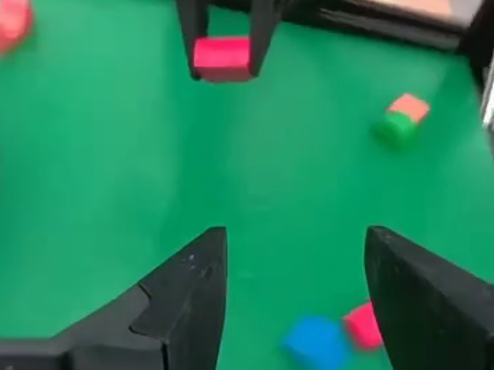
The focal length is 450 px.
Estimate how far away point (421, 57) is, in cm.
56.4
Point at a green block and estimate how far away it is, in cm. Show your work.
Pixel: (394, 129)
Endpoints: (383, 117), (409, 141)
Span in the image = √((409 − 383)² + (141 − 117)²) = 35 px
Real span ≈ 3.3 cm
Distance from the camera = focal length × real span ÷ span in the image = 450 × 3.3 ÷ 35 = 42.4 cm
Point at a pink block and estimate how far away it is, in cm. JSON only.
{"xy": [361, 323], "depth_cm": 30.5}
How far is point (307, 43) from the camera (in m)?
0.548
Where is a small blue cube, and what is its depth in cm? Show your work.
Pixel: (318, 347)
Endpoints: (297, 322), (341, 366)
Span in the image = √((341 − 297)² + (366 − 322)²) = 62 px
Real span ≈ 4.0 cm
Distance from the camera = focal length × real span ÷ span in the image = 450 × 4.0 ÷ 62 = 29.0 cm
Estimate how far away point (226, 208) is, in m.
0.374
